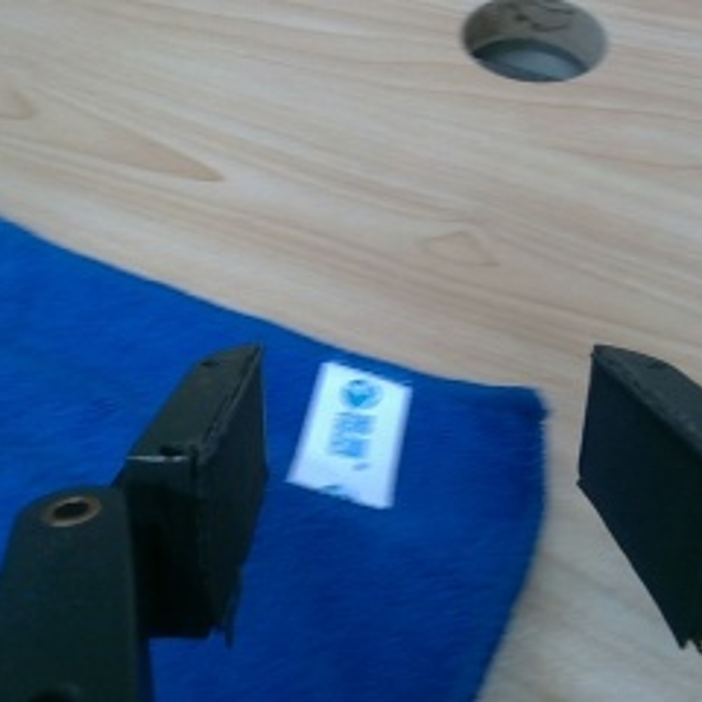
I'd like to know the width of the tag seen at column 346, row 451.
About 0.9 inches
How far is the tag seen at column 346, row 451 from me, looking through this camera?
About 5.6 inches
